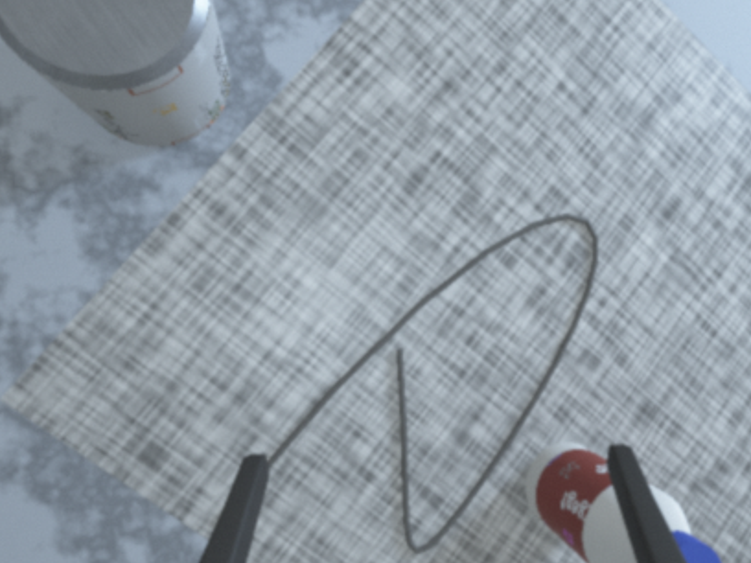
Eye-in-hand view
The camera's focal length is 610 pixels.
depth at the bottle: 29 cm
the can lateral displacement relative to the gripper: left 11 cm
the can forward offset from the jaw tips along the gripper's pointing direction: 13 cm
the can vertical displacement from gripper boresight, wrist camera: up 8 cm
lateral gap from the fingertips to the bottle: right 8 cm
